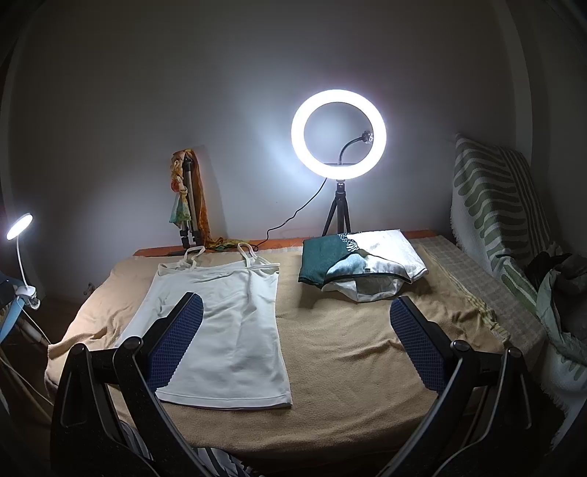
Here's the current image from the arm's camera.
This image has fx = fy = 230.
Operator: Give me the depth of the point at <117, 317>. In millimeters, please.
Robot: 403 mm
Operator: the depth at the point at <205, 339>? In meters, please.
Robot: 0.378 m
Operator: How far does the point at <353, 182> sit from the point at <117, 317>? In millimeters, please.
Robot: 783 mm
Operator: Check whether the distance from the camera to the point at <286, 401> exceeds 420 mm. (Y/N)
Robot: N
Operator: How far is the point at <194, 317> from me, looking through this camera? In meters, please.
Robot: 0.094 m
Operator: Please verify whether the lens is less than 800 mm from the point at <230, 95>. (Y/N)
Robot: Y
